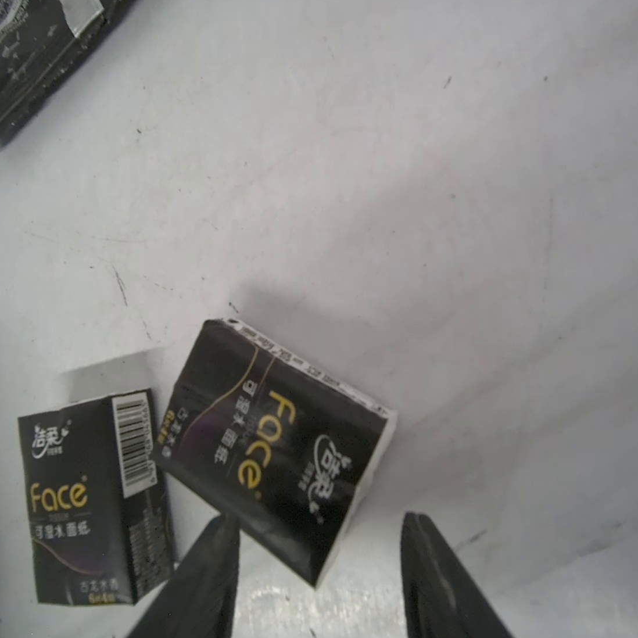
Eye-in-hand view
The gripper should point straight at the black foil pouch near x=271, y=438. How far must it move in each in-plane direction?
Left 0.6 inches, up 0.5 inches
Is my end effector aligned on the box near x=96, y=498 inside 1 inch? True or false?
False
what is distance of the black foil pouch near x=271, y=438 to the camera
Approx. 4.2 inches
